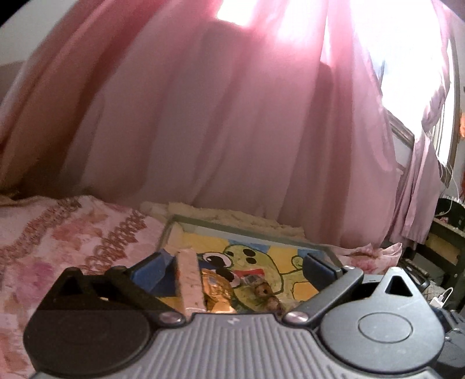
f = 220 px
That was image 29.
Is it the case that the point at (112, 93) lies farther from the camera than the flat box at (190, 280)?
Yes.
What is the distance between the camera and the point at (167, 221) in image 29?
369 millimetres.
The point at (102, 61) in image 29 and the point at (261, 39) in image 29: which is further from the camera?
The point at (261, 39) in image 29 is farther.
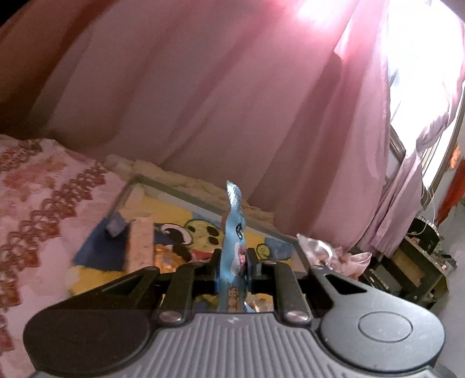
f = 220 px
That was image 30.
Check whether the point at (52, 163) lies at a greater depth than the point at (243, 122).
No.
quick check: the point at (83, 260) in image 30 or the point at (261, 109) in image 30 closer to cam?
the point at (83, 260) in image 30
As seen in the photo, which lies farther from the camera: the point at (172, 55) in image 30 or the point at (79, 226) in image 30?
the point at (172, 55) in image 30
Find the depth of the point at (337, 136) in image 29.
Around 529 millimetres.
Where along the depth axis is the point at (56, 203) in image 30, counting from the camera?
The camera is 211 millimetres from the point at (56, 203) in image 30.
